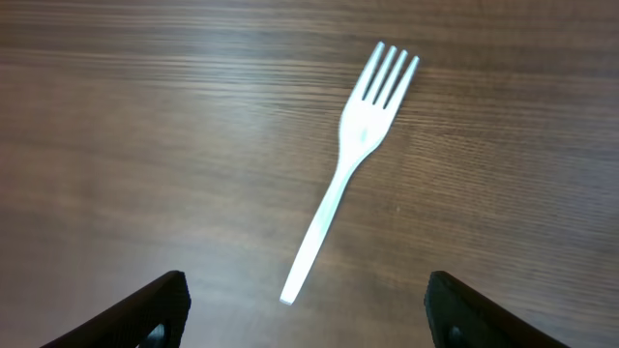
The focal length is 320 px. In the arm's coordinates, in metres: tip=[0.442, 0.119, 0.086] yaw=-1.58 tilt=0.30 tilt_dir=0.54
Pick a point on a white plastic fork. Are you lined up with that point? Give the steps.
White plastic fork: at (370, 109)
Going straight down, the gripper lands at: (334, 199)
Error right in the image ≈ 0.019 m
Error up in the image ≈ 0.053 m
Image right, in the arm's axes = (cos(yaw), sin(yaw)) = (cos(-1.58), sin(-1.58)) = (-0.009, -1.000)
Image up, in the arm's axes = (-sin(yaw), cos(yaw)) = (1.000, -0.009)
Move = error right * image right + error up * image up = 0.019 * (-0.009, -1.000) + 0.053 * (1.000, -0.009) = (0.053, -0.019) m
Goal = tip + move = (0.442, 0.119) + (0.053, -0.019) = (0.495, 0.100) m
Distance to move = sqrt(0.053^2 + (-0.019)^2) = 0.056 m
Lined up (within 0.02 m)? 0.056 >= 0.02, so no
